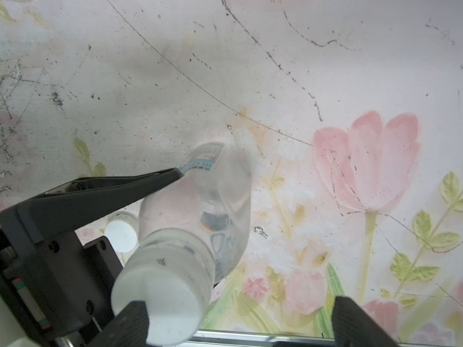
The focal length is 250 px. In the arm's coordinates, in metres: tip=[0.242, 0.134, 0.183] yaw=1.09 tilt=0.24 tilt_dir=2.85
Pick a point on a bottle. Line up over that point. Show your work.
Bottle: at (178, 258)
Going straight down, the gripper lands at: (246, 186)
Error right in the picture ≈ -0.026 m
Error up in the picture ≈ 0.016 m, after correcting for the viewing angle (in raw pixels, the point is below the landing spot)
Picture right, in the arm's axes = (cos(yaw), sin(yaw)) = (cos(1.09), sin(1.09)) = (0.462, 0.887)
Picture up, in the arm's axes = (-sin(yaw), cos(yaw)) = (-0.887, 0.462)
Move = error right · picture right + error up · picture up = -0.026 · (0.462, 0.887) + 0.016 · (-0.887, 0.462) = (-0.026, -0.016) m
New position = tip + move = (0.242, 0.134) + (-0.026, -0.016) = (0.216, 0.118) m
Distance to move = √((-0.026)² + (-0.016)²) = 0.031 m
Lined up to begin with (within 0.02 m)? 0.031 ≥ 0.02, so no
